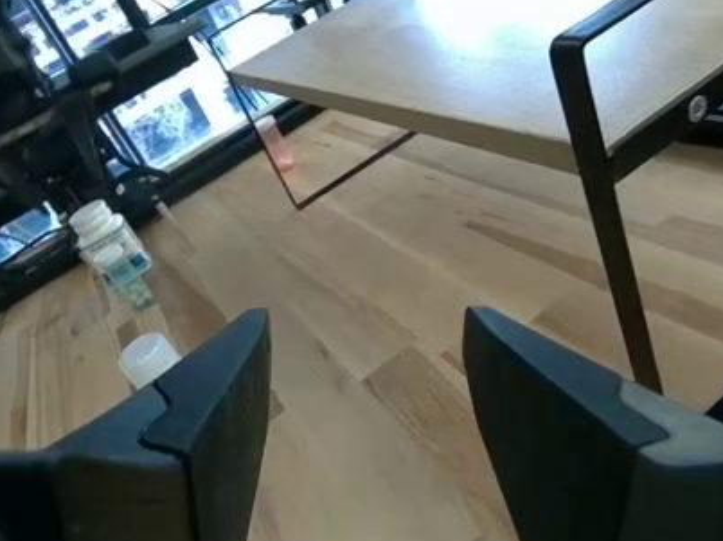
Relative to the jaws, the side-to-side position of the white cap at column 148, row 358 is 115 mm to the left.
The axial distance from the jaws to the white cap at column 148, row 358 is 204 mm.
